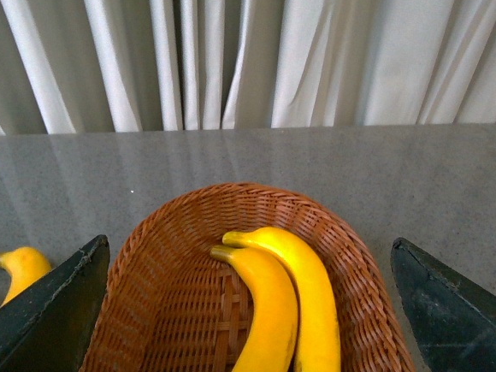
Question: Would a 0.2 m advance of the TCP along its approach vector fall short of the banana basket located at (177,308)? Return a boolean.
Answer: false

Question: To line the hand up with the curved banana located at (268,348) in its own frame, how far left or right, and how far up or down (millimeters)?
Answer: 26 mm right, then 167 mm down

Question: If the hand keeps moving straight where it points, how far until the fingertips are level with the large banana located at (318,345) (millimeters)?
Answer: 79 mm

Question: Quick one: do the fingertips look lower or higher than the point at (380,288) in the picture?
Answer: higher

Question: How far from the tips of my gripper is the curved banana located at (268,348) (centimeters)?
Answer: 18.4 cm

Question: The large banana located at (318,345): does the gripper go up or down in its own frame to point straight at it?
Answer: down

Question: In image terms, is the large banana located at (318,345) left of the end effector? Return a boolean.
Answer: false

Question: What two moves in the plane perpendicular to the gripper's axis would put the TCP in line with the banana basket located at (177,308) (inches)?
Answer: 2.1 in left, then 8.4 in down

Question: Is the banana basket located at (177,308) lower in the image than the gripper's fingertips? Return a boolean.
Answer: true

